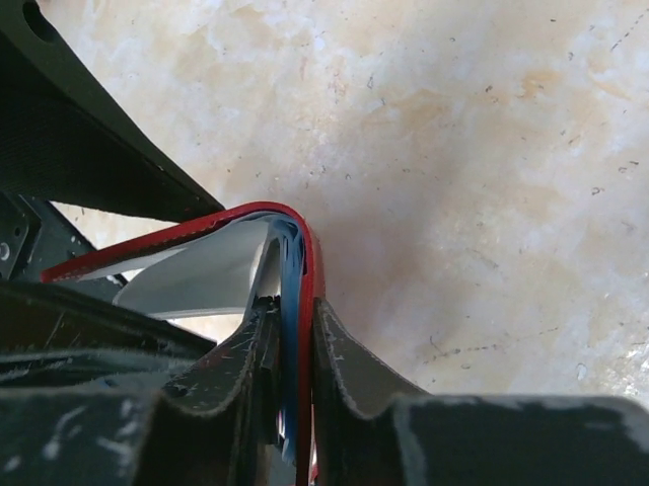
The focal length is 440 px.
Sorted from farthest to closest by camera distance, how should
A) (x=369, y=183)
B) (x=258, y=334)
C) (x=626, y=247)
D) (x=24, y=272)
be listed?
1. (x=24, y=272)
2. (x=369, y=183)
3. (x=626, y=247)
4. (x=258, y=334)

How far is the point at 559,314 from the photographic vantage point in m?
0.180

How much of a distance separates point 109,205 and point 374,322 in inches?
5.07

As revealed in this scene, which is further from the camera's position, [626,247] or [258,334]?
[626,247]

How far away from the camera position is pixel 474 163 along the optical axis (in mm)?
193

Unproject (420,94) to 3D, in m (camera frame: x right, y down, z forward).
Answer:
(0.044, -0.068, 0.203)

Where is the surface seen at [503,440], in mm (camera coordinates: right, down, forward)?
(13, 14, 31)

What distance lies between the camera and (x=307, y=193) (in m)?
0.227

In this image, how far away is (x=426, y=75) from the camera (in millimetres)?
202

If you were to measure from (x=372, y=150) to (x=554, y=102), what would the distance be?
78mm

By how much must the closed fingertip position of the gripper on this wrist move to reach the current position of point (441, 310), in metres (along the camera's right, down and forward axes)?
(0.063, 0.009, 0.051)

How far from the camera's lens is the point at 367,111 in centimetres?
21.3

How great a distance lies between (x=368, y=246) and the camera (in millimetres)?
213

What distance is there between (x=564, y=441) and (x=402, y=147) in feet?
0.608

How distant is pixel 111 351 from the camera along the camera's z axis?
4.03 inches

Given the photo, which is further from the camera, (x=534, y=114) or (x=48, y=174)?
(x=534, y=114)

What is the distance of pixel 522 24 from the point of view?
0.186 metres

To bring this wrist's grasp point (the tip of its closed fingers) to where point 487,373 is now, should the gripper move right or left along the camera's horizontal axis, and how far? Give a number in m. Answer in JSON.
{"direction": "right", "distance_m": 0.080}

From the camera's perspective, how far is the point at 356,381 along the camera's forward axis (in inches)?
3.10

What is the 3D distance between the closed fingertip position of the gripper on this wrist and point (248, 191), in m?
0.110

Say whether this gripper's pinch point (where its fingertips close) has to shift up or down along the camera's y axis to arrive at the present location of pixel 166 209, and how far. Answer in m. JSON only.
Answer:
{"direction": "up", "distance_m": 0.033}

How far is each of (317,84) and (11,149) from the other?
0.478ft

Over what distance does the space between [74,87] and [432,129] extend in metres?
0.146

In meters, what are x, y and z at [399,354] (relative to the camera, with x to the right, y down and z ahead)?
(0.035, 0.053, 0.207)

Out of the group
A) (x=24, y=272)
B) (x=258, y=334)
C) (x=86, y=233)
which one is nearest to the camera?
(x=258, y=334)

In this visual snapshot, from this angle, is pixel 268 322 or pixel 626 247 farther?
pixel 626 247

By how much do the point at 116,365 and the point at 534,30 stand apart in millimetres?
198
